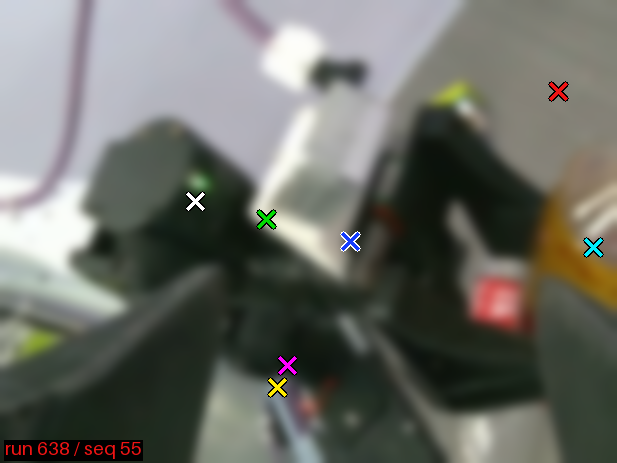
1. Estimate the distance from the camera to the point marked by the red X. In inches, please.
It's 23.9 inches away.
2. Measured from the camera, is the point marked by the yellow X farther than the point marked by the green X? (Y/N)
Y
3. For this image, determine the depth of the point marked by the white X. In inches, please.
It's roughly 10.9 inches from the lens.
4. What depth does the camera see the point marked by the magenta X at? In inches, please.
24.6 inches from the camera.
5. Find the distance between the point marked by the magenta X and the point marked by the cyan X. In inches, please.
About 17.6 inches apart.
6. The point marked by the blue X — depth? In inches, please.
The depth is 10.3 inches.
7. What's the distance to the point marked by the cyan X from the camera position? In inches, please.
Approximately 8.4 inches.
